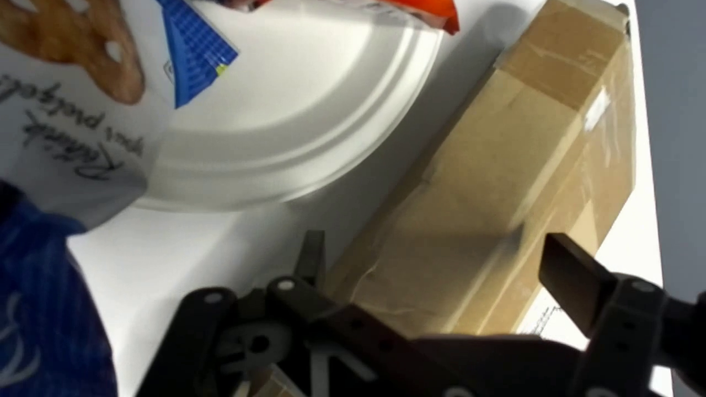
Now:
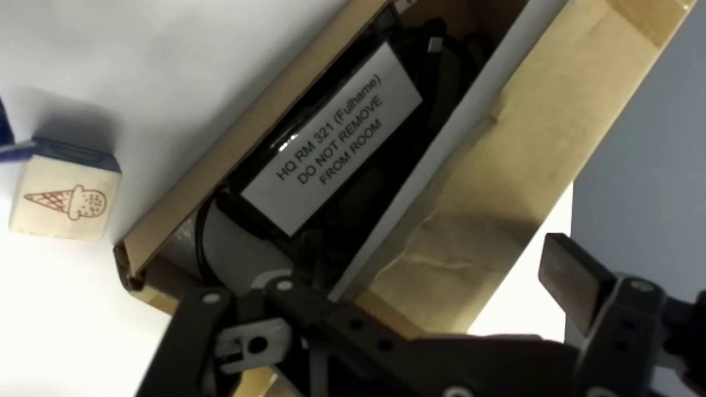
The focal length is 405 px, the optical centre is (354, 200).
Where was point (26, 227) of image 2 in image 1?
out of view
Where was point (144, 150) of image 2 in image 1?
hidden
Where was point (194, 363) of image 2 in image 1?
on the gripper
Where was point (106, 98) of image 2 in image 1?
hidden
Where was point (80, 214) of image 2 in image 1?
out of view
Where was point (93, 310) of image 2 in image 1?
out of view
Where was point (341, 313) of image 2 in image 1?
on the gripper
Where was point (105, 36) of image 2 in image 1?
[232, 241]
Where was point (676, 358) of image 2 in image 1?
on the gripper
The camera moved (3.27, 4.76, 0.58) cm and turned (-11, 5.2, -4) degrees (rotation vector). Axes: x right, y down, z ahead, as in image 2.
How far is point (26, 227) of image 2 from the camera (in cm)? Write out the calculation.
Match in image 1: out of view, so can't triangulate
Estimated depth ≈ 14.9 cm
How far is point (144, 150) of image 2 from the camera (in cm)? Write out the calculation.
Match in image 1: hidden, so can't triangulate
Estimated depth ≈ 19.1 cm
